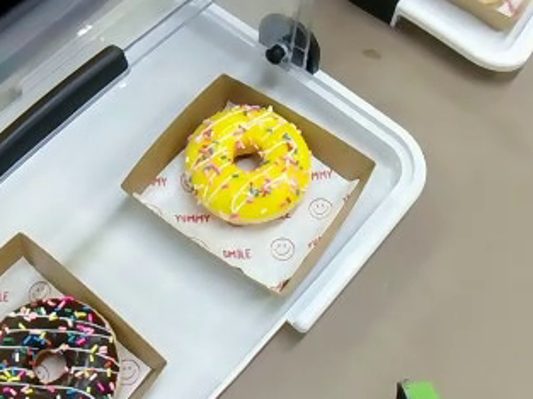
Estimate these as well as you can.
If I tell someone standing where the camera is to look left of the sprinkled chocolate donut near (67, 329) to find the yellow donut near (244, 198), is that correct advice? no
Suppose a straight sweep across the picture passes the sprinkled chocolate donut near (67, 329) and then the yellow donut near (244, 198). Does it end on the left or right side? right
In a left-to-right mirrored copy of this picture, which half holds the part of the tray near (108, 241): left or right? right
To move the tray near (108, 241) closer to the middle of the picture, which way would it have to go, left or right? right
